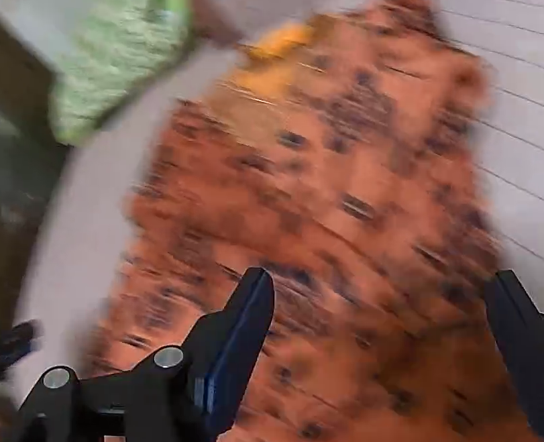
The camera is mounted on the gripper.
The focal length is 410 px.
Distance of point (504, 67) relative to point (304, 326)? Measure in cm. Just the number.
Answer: 25.8
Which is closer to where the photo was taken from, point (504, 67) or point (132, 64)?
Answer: point (504, 67)
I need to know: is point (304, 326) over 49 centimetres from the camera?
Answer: No.
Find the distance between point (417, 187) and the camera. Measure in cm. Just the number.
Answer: 27.5
